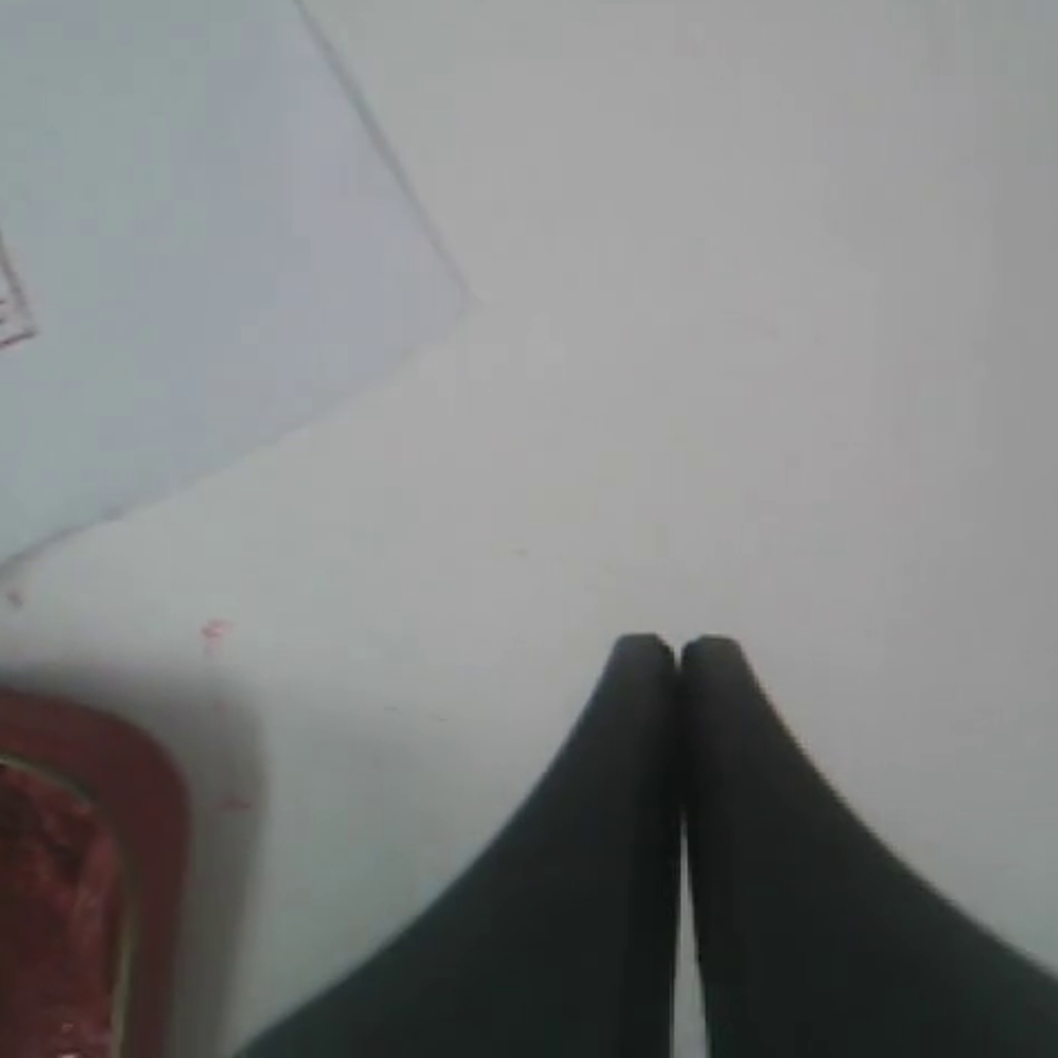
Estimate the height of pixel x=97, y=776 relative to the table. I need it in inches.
0.7 inches
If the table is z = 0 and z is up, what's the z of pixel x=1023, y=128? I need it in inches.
0.0 inches
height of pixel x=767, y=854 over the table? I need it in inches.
5.1 inches
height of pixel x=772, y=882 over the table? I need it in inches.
5.2 inches
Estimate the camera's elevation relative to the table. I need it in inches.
7.9 inches
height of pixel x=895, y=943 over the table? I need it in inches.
5.5 inches
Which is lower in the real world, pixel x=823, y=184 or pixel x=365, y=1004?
pixel x=823, y=184
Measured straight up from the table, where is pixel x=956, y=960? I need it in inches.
5.6 inches
